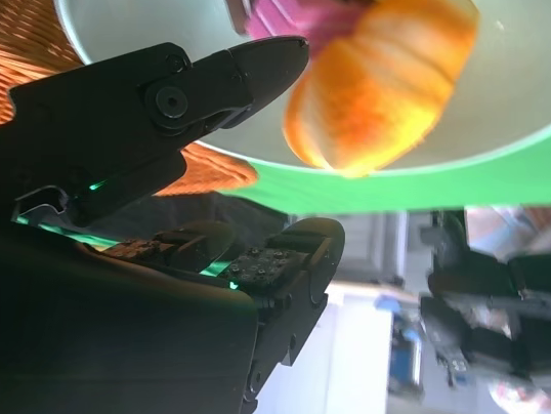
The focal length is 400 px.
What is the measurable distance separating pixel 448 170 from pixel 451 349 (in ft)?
0.85

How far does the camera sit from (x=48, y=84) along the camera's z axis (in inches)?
2.62

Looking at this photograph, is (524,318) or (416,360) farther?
(416,360)

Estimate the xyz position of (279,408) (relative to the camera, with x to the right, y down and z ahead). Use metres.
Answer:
(0.021, 1.221, 2.448)

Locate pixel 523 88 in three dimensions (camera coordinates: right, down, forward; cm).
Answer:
(11.1, -5.3, 17.7)

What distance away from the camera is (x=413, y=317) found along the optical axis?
2.42 metres

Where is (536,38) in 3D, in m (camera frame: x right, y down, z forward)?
(0.112, -0.072, 0.169)

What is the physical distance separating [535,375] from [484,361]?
2.7cm

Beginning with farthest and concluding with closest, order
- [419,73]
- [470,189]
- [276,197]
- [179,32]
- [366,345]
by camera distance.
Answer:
[366,345] > [276,197] > [470,189] > [179,32] > [419,73]

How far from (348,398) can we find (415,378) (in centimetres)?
54.0

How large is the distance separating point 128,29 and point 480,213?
840 millimetres

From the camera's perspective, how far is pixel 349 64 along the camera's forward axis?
16.4 cm

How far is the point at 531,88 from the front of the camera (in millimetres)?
174

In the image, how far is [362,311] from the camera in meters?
2.25

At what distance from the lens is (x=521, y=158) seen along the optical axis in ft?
1.33

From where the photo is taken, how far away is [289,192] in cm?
62.7

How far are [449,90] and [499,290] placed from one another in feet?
0.48

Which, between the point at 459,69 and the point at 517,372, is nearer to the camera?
the point at 459,69

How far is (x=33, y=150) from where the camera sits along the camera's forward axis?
2.58 inches

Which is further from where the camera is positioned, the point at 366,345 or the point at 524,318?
the point at 366,345

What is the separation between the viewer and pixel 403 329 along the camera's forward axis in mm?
2508

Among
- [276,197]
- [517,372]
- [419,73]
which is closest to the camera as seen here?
[419,73]

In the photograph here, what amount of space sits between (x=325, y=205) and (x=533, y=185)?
11.83 inches
